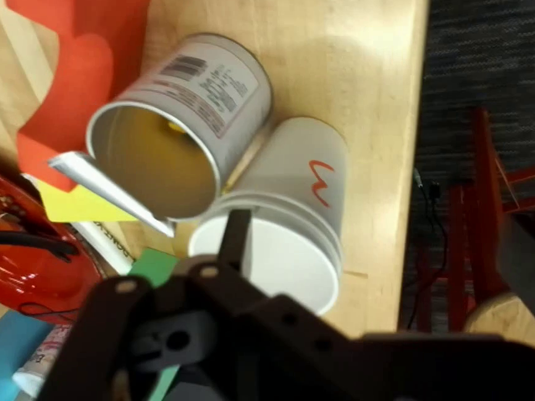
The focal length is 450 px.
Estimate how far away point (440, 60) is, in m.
1.289
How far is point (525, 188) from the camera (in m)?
1.355
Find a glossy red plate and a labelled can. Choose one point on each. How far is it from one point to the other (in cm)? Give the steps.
Glossy red plate: pixel (37, 284), depth ≈ 53.4 cm
Labelled can: pixel (168, 134), depth ≈ 28.8 cm
Gap in the image plane ≈ 27.1 cm
Depth gap = 53.4 - 28.8 = 24.6 cm
Straight-line distance = √(gap in the image plane² + depth gap²) = √(27.1² + 24.6²) = 36.6 cm
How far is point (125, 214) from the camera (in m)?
0.352
